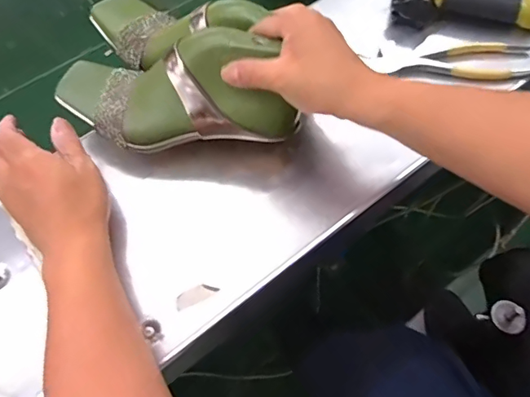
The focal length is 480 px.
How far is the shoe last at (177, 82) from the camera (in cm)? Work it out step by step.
Edge pixels: (63, 107), (273, 93)
Actual span: about 19.9 cm
Span in the image = sqrt((273 - 63)^2 + (107 - 93)^2) = 210 px
Depth = focal length * actual span / span in the image = 480 * 19.9 / 210 = 45.5 cm
